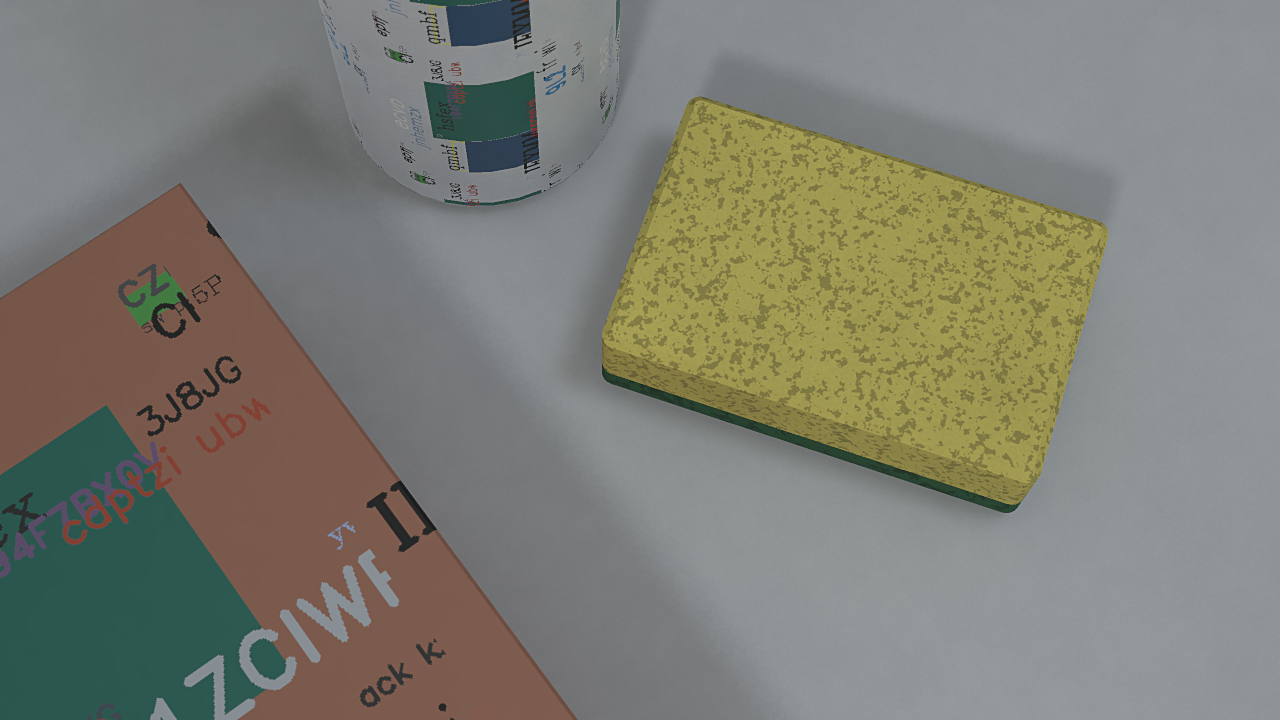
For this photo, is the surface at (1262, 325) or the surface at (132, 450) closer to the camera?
That's the surface at (132, 450).
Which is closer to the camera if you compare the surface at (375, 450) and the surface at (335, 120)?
The surface at (375, 450) is closer.
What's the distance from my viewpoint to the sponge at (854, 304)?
The sponge at (854, 304) sits about 45.0 centimetres away.
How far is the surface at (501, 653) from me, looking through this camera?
The depth is 39.4 centimetres.
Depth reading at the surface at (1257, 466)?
It's 46.8 centimetres away.
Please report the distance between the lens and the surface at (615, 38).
Looks like 45.6 centimetres.
